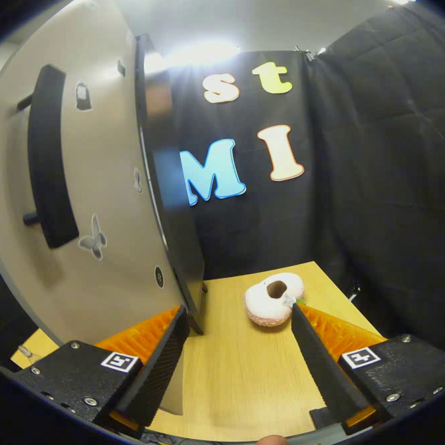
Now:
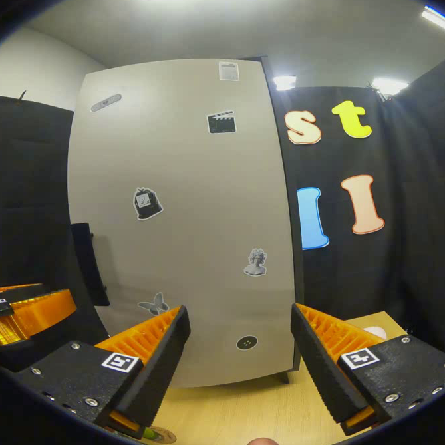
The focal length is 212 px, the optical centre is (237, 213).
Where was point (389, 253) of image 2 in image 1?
[313, 198]
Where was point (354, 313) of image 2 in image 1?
[281, 264]
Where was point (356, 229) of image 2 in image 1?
[274, 176]
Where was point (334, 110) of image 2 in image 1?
[255, 70]
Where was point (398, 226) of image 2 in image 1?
[321, 172]
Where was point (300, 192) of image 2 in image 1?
[214, 144]
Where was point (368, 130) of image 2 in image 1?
[288, 85]
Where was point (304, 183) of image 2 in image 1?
[220, 136]
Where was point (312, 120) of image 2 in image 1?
[231, 81]
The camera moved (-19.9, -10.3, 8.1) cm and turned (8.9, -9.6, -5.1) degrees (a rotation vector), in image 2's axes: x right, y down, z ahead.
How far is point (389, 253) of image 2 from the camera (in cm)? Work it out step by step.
In image 1: (313, 198)
Lens distortion: too large to triangulate
Estimated depth: about 78.6 cm
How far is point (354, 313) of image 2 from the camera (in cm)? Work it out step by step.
In image 1: (281, 264)
Lens distortion: too large to triangulate
Estimated depth: about 78.2 cm
